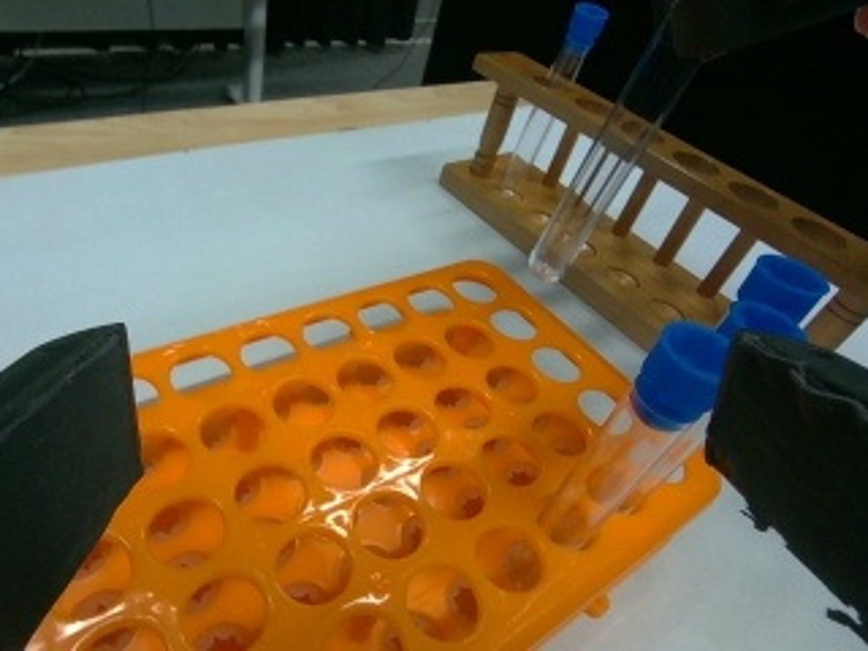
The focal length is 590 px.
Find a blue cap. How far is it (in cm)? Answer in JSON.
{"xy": [679, 375], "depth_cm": 10.6}
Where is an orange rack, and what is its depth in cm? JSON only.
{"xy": [367, 427], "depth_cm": 17.2}
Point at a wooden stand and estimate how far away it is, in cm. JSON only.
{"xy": [627, 278], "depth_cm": 32.3}
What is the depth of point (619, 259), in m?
0.334
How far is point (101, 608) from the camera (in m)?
0.126
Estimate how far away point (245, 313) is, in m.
0.271
